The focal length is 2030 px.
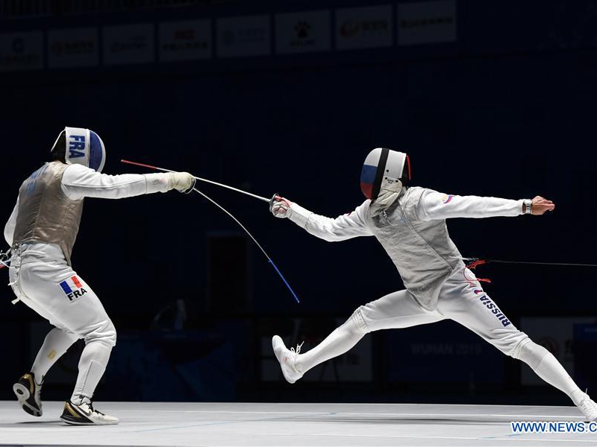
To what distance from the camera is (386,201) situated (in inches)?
378

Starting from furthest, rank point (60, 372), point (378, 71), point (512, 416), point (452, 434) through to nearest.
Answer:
point (378, 71) > point (60, 372) > point (512, 416) > point (452, 434)

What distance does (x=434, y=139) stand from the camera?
2385 centimetres

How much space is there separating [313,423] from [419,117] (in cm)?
1440

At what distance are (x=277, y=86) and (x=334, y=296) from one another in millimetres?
2712

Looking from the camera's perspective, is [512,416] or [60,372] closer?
[512,416]

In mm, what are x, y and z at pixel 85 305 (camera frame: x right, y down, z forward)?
(-975, 374, 9286)

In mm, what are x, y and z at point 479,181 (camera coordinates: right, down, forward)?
(2091, -487, 23459)

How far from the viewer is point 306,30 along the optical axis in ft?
80.1

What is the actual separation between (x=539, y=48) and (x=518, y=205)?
14.3m

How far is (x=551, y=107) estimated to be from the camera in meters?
23.0

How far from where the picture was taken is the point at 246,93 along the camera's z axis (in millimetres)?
25201

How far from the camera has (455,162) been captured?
23.7 meters

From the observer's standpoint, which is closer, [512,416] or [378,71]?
[512,416]

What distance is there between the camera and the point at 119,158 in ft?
84.9

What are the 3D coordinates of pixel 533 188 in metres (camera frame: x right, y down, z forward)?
(2.66, -0.39, 22.99)

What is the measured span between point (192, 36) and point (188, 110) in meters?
1.01

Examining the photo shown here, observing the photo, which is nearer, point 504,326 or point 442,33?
point 504,326

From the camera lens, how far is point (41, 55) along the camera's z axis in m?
26.4

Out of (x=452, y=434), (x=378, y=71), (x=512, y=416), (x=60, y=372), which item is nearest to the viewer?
(x=452, y=434)

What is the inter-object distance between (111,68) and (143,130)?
92 cm

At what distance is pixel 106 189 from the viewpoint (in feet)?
30.3

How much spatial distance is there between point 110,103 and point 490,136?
211 inches
